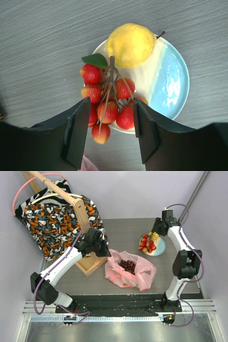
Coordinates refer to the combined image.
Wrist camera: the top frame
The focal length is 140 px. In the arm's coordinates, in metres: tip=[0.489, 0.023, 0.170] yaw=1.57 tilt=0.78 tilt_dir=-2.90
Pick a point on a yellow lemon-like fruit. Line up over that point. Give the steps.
Yellow lemon-like fruit: pixel (131, 44)
Spot straight below the gripper: (125, 89)
Gap right in the picture ≈ 0.012 m
Gap up in the picture ≈ 0.070 m
Picture right, in the arm's axes = (cos(yaw), sin(yaw)) = (cos(1.57), sin(1.57)) = (0.001, 1.000)
Picture up, in the arm's axes = (-sin(yaw), cos(yaw)) = (-1.000, 0.001)
Move = gap right × picture right + gap up × picture up = 0.012 × (0.001, 1.000) + 0.070 × (-1.000, 0.001) = (-0.070, 0.012) m
Target = tip + move = (0.489, 0.023) + (-0.070, 0.012) = (0.419, 0.035) m
Distance to move = √((-0.070)² + 0.012²) = 0.071 m
Already lined up (within 0.02 m)? 0.071 ≥ 0.02, so no
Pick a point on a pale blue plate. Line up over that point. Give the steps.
Pale blue plate: pixel (171, 86)
Spot straight below the gripper: (125, 89)
Gap right in the picture ≈ 0.081 m
Gap up in the picture ≈ 0.003 m
Picture right, in the arm's axes = (cos(yaw), sin(yaw)) = (cos(1.57), sin(1.57)) = (0.001, 1.000)
Picture up, in the arm's axes = (-sin(yaw), cos(yaw)) = (-1.000, 0.001)
Move = gap right × picture right + gap up × picture up = 0.081 × (0.001, 1.000) + 0.003 × (-1.000, 0.001) = (-0.003, 0.081) m
Target = tip + move = (0.489, 0.023) + (-0.003, 0.081) = (0.486, 0.104) m
Distance to move = √((-0.003)² + 0.081²) = 0.081 m
Already lined up (within 0.02 m)? 0.081 ≥ 0.02, so no
